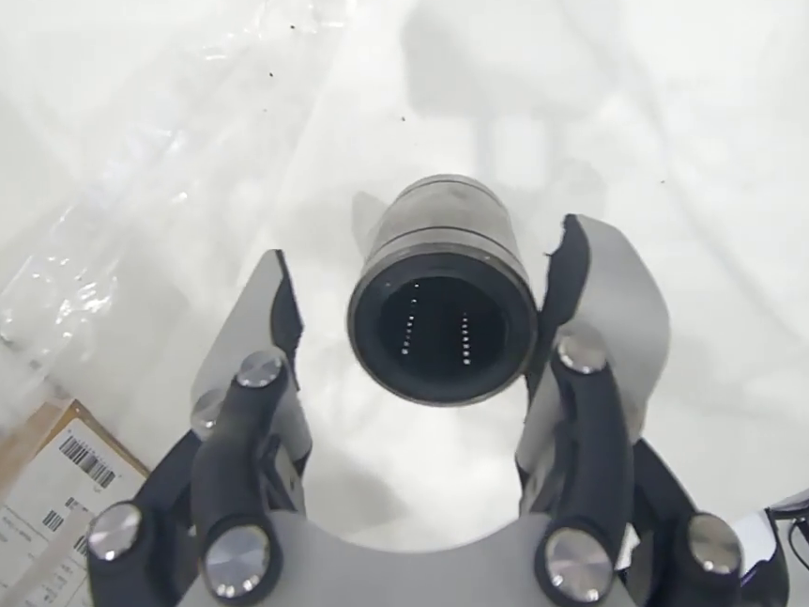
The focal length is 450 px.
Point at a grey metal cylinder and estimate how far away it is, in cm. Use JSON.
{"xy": [442, 311], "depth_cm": 11.8}
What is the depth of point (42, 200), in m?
0.19
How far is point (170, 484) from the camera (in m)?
0.08
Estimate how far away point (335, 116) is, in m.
0.17
